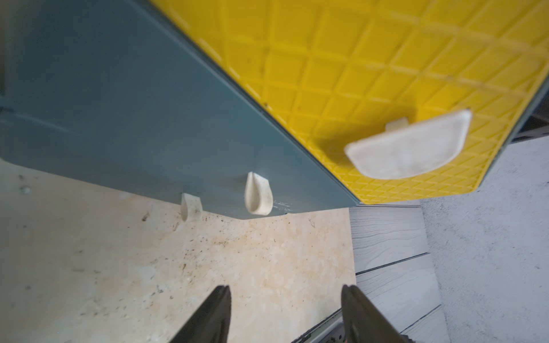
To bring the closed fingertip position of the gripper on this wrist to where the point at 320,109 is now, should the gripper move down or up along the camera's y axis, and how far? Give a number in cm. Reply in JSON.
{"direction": "up", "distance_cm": 7.1}

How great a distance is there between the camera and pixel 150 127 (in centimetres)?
6.8

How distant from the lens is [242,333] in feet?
0.74

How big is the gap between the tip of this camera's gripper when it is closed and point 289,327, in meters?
0.27

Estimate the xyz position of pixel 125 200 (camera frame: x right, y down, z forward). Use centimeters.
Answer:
(-12.3, 1.7, 15.5)

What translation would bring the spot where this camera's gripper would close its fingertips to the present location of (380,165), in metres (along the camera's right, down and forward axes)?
(0.039, -0.055, -0.022)

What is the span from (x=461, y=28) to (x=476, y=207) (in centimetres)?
69.4

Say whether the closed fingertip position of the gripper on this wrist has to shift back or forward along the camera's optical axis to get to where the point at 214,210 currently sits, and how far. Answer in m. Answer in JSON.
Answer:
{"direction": "forward", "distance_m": 0.105}

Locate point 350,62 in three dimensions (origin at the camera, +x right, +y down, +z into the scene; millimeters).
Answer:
(19, -27, 49)

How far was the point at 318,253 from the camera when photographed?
42.8 cm

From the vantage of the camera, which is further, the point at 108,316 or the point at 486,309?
the point at 486,309

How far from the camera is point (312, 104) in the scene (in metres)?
0.06

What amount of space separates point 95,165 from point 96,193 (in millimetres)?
44

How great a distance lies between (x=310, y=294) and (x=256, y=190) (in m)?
0.34

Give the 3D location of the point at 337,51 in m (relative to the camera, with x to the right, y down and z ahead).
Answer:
(0.014, -0.029, 0.047)

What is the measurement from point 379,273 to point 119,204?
676mm

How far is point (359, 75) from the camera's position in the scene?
0.170 ft

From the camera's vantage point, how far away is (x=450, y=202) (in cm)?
55.7

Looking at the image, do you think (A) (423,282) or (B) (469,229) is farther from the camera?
(A) (423,282)

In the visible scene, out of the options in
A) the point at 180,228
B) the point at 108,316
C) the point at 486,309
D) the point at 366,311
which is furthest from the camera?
the point at 486,309

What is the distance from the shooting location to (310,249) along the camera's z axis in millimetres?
403

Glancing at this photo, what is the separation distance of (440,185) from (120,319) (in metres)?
0.23

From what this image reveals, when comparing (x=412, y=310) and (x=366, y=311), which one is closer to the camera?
(x=366, y=311)

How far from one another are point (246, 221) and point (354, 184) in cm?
17.4

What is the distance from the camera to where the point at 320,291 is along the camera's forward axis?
405 millimetres

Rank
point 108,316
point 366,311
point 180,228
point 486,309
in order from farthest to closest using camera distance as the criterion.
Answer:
point 486,309
point 180,228
point 108,316
point 366,311

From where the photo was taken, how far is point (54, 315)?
0.382 feet
